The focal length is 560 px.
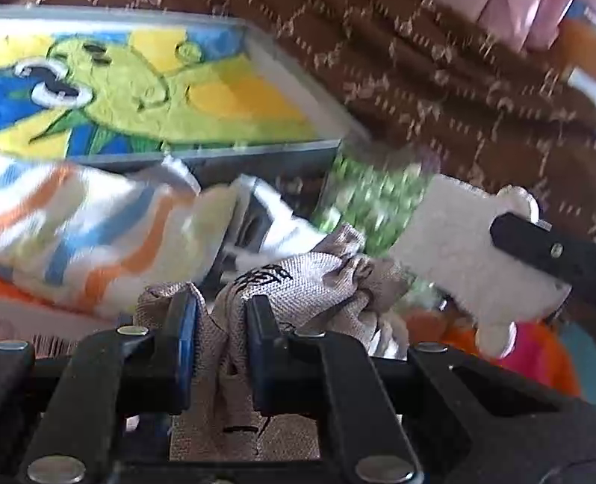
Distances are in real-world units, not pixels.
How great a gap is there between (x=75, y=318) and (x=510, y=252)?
0.185 metres

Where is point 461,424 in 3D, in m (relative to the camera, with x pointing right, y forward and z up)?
(0.023, 0.074, -0.026)

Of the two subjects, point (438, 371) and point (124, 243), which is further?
point (124, 243)

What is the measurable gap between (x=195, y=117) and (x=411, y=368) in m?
0.433

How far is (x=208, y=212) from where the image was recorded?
0.281 metres

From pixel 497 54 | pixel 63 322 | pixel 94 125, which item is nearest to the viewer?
pixel 63 322

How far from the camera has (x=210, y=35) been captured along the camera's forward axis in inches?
23.77

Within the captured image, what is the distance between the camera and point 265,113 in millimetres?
541

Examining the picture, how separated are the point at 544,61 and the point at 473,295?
0.595 metres

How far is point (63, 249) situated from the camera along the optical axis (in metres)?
0.231

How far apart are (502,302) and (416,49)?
1.651ft

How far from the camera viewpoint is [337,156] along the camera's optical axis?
436 millimetres

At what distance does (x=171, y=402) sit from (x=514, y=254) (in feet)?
0.541

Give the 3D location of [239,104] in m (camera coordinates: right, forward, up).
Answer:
(-0.057, 0.538, 0.136)

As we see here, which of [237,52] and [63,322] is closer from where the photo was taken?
[63,322]

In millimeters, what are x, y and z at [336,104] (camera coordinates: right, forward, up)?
(39, 533, 132)

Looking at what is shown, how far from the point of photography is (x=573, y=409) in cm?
7.5

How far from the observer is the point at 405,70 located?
0.625 m

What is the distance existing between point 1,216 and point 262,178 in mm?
219

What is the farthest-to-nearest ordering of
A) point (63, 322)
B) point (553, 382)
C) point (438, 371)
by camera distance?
point (553, 382), point (63, 322), point (438, 371)

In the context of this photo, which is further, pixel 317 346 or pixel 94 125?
pixel 94 125

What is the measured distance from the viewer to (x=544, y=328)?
1.245 ft

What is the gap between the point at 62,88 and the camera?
45.2 cm
